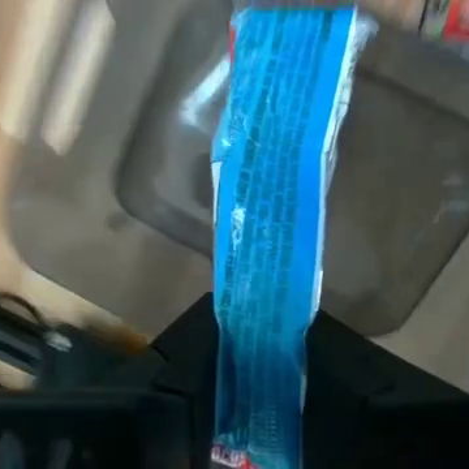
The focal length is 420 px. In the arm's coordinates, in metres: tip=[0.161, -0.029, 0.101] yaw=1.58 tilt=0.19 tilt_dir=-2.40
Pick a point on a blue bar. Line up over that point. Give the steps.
Blue bar: pixel (275, 222)
Going straight down, the gripper lands at: (251, 312)
Offset right in the picture ≈ 0.005 m
Offset up in the picture ≈ 0.027 m
Picture right, in the arm's axes = (cos(yaw), sin(yaw)) = (cos(1.58), sin(1.58)) = (-0.009, 1.000)
Picture up, in the arm's axes = (-sin(yaw), cos(yaw)) = (-1.000, -0.009)
Move = offset right · picture right + offset up · picture up = 0.005 · (-0.009, 1.000) + 0.027 · (-1.000, -0.009) = (-0.027, 0.005) m
Goal = tip + move = (0.161, -0.029) + (-0.027, 0.005) = (0.134, -0.024) m
Distance to move = √((-0.027)² + 0.005²) = 0.027 m
Lined up before the move (within 0.02 m)? 0.027 ≥ 0.02, so no
